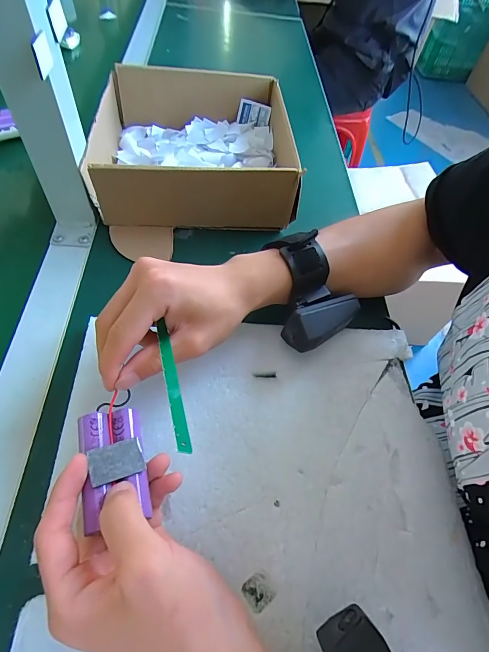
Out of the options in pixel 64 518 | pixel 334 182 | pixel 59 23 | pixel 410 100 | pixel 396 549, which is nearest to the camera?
pixel 64 518

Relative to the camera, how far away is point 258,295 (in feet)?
0.887

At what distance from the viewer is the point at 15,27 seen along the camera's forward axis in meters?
0.239

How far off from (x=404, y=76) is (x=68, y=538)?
1.469m

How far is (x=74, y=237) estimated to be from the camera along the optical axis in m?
0.362

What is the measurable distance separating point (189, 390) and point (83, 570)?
13.2 centimetres

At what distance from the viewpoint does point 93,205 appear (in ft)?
1.173

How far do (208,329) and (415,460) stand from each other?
0.595ft

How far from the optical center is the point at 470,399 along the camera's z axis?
0.228 metres

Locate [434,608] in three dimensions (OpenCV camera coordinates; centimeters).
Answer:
(11.5, 17.2, 21.8)

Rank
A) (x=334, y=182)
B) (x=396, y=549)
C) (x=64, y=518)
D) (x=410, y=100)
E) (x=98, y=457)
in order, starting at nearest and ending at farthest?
(x=64, y=518) < (x=98, y=457) < (x=396, y=549) < (x=334, y=182) < (x=410, y=100)

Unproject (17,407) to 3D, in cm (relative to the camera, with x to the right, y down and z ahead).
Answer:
(-17.1, 6.1, 26.3)

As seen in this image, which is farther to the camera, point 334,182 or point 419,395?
point 334,182

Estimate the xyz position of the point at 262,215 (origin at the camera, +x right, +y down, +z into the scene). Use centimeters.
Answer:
(1.9, -11.6, 37.9)

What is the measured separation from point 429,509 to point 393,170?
121.0 centimetres

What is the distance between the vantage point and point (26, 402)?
0.266m

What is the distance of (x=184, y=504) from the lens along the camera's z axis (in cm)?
23.5

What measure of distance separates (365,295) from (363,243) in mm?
50

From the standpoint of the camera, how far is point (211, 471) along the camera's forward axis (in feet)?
0.812

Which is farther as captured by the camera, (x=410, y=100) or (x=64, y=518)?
(x=410, y=100)

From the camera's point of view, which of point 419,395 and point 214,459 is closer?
point 214,459

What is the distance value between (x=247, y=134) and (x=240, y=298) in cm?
29.4

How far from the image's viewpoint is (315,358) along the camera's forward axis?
1.011 ft
